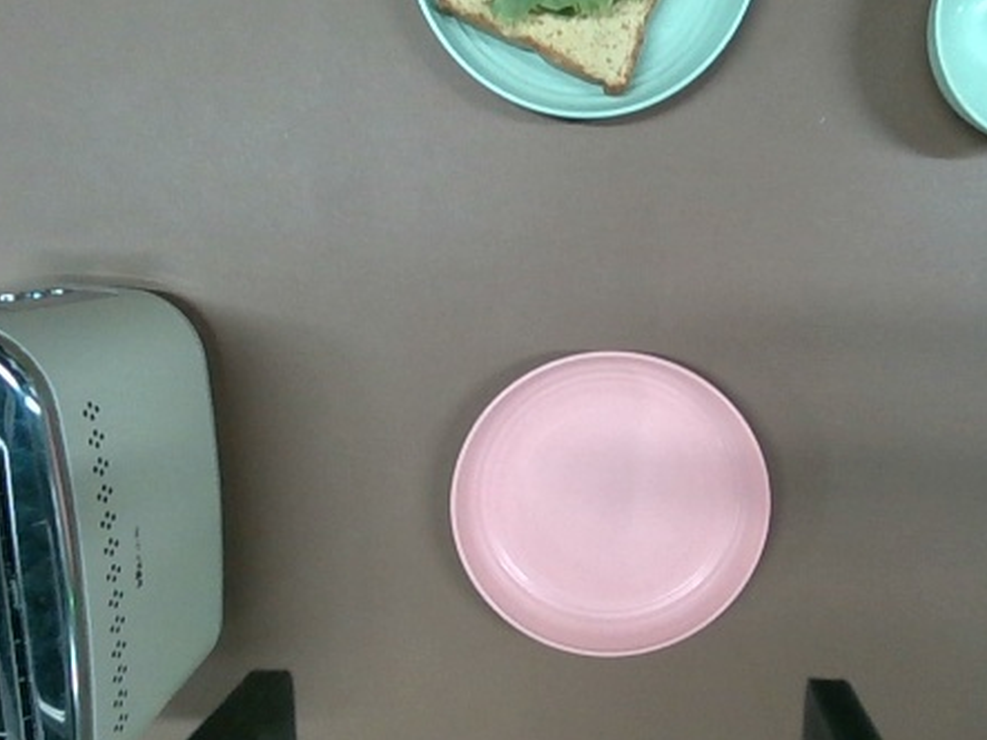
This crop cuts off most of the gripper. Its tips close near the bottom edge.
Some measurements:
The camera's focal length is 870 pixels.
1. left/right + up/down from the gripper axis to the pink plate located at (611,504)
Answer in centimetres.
right 1.3 cm, down 4.1 cm
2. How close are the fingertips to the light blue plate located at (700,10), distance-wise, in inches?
17.5 in
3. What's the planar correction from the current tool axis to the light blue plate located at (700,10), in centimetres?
right 6.4 cm, up 25.6 cm
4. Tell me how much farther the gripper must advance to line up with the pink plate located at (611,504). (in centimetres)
39.0 cm
